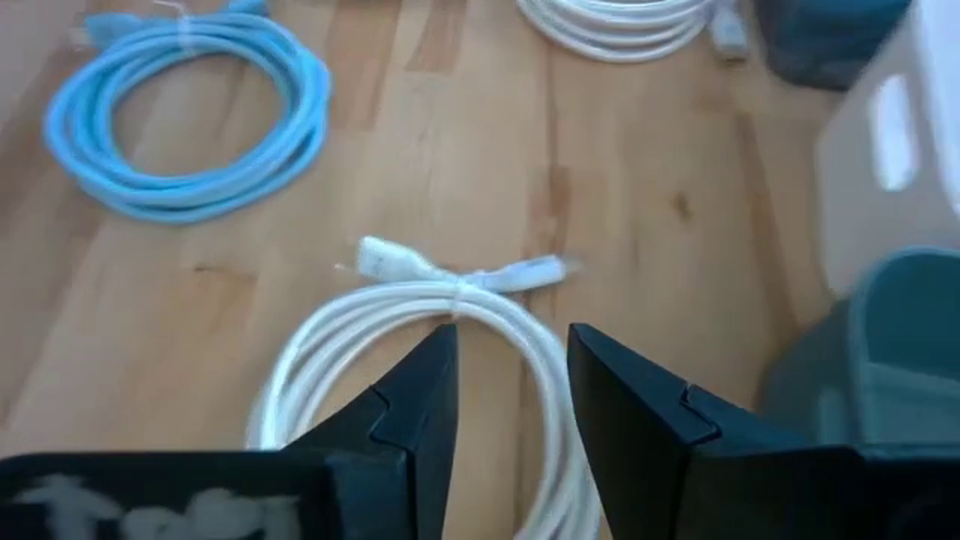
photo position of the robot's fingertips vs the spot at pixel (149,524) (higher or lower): Higher
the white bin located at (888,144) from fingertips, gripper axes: 16.4 centimeters to the right, 3.3 centimeters up, 11.5 centimeters forward
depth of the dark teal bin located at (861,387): 14.1 centimeters
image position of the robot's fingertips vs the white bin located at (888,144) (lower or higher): Lower
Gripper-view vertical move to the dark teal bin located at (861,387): Down
